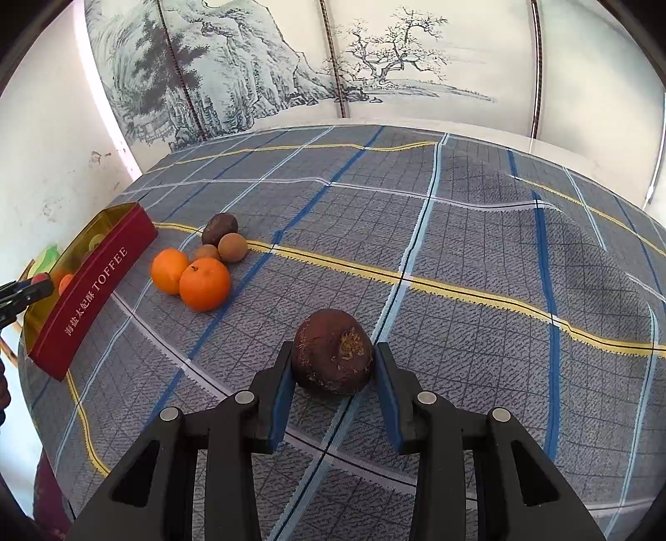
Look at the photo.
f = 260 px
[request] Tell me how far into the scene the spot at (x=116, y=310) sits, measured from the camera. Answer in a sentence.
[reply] I'd estimate 18.7 centimeters.
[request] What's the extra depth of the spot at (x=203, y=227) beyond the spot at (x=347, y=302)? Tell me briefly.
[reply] 9.0 centimeters.
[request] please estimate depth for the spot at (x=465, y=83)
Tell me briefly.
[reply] Somewhere near 38.9 centimeters.
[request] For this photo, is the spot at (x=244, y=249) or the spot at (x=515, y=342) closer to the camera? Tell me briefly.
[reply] Closer: the spot at (x=515, y=342)
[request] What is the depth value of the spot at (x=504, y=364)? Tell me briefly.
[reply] Approximately 10.9 centimeters.
